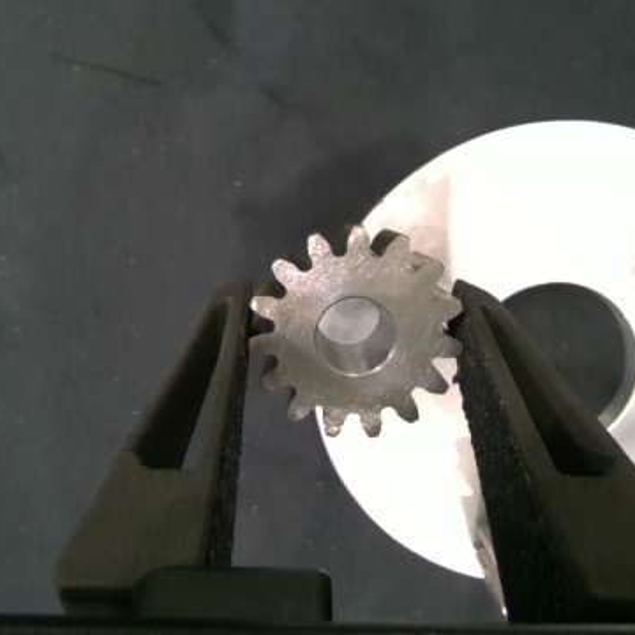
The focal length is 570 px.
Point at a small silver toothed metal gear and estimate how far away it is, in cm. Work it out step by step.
Location: (355, 343)
Endpoints: (356, 226), (356, 413)
Apparent span = 413 - 226 = 187 px
Physical span ≈ 3.7 cm
Depth = focal length × physical span / apparent span = 570 × 3.7 / 187 = 11.3 cm
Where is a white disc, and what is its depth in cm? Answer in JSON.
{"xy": [542, 205], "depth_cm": 15.5}
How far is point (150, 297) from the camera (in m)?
0.167
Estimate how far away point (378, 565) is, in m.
0.183
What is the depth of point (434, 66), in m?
0.156
